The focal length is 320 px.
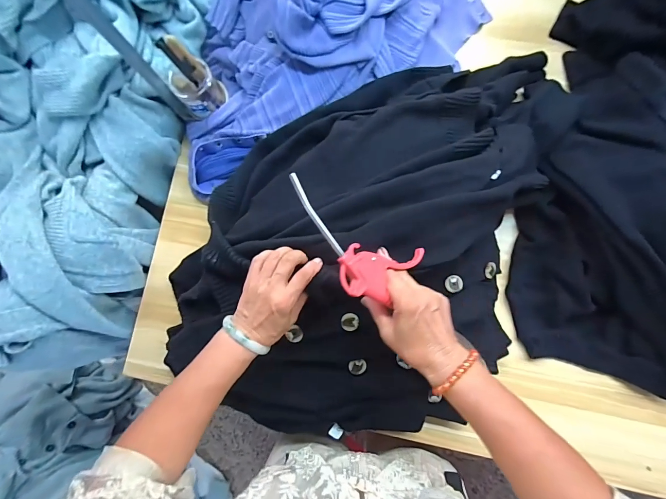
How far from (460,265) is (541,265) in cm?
16.7

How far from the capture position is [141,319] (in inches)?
23.59

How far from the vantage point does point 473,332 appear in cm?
51.0

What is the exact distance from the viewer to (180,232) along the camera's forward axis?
1.995 feet

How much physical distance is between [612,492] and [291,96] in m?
0.636

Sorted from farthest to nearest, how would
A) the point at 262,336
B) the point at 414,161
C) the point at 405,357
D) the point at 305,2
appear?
the point at 305,2 → the point at 414,161 → the point at 262,336 → the point at 405,357

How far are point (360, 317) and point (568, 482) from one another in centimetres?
26.9

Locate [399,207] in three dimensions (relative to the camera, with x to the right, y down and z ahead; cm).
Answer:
(8.5, -5.4, 41.0)

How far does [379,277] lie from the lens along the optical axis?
1.187 ft

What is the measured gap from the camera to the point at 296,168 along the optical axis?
46.9 centimetres

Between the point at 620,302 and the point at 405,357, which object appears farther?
the point at 620,302

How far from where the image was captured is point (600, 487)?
0.941ft

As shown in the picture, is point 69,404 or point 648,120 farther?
point 69,404

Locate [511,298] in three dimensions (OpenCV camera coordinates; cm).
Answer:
(31.5, 8.6, 56.3)

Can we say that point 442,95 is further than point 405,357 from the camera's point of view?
Yes

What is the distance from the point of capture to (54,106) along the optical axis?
0.536 m

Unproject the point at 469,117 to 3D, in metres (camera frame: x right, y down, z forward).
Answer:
(0.212, -0.206, 0.499)

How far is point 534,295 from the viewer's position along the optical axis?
0.547 metres

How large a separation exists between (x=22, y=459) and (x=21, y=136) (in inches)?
40.99

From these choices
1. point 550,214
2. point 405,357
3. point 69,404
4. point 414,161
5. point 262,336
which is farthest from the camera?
point 69,404

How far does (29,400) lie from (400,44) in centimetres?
151.3

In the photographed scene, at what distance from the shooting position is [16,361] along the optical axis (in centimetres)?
53.2

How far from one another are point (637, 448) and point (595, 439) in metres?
0.056
